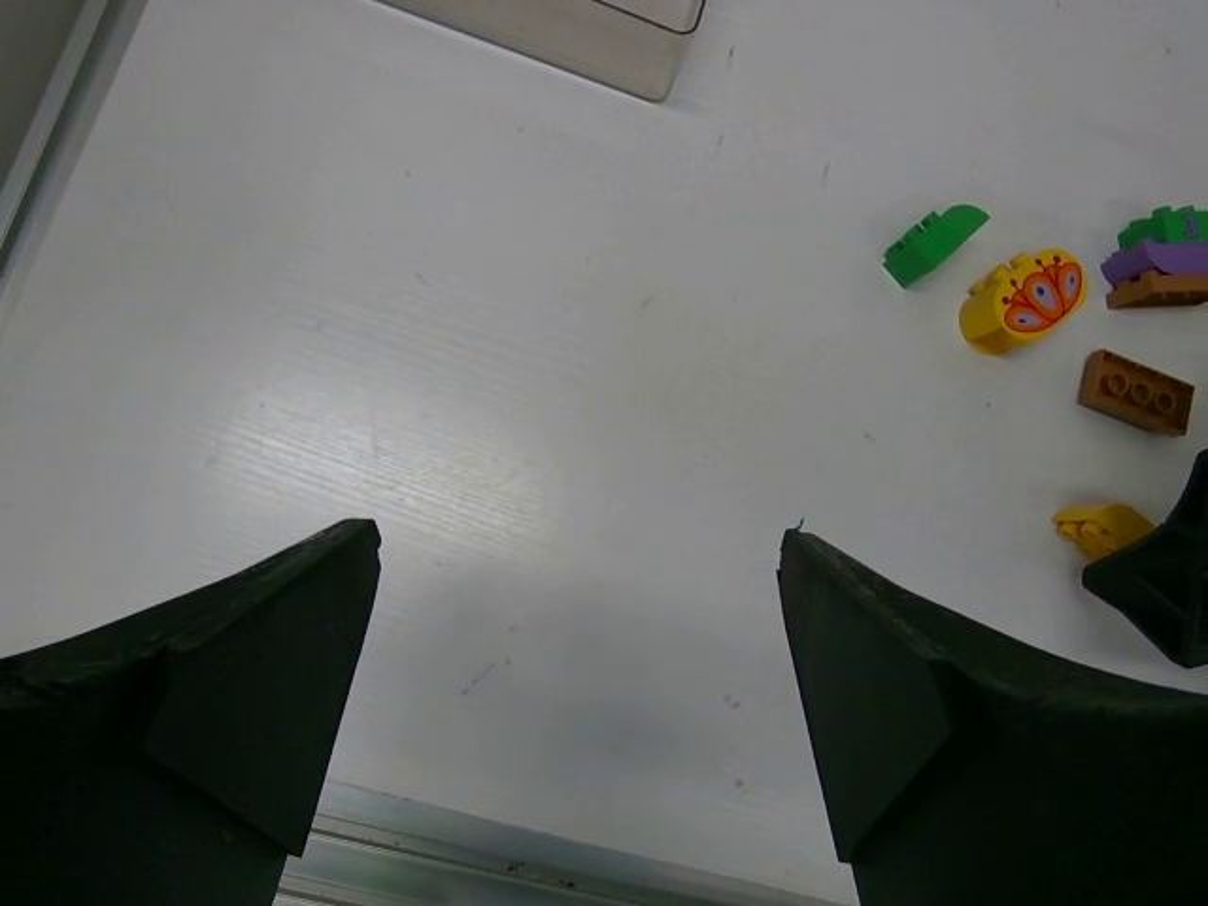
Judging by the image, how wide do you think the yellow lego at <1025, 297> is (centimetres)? ~4.3 centimetres.
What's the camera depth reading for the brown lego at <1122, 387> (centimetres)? ~42.5 centimetres.
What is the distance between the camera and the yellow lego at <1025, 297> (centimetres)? ~39.9 centimetres.
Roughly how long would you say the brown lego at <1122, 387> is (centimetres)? ~6.8 centimetres.
